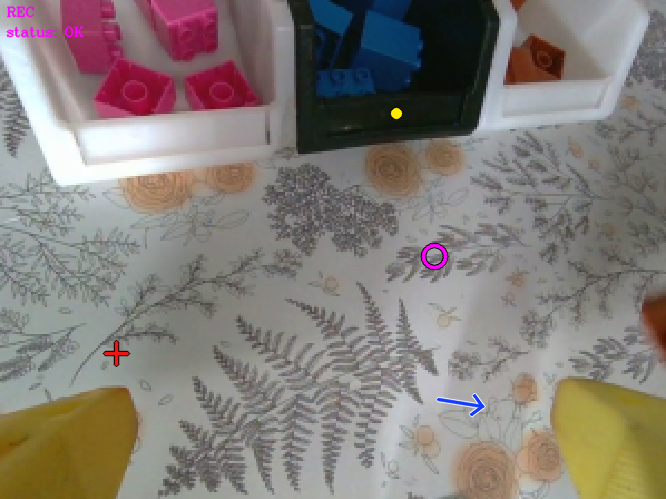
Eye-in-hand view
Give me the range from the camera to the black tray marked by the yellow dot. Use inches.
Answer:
9.6 in
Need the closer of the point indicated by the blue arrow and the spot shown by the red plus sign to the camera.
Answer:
The spot shown by the red plus sign
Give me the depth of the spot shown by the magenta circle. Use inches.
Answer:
10.6 in
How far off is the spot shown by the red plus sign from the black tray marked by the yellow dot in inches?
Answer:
7.8 in
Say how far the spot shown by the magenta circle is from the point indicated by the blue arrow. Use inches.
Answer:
3.7 in
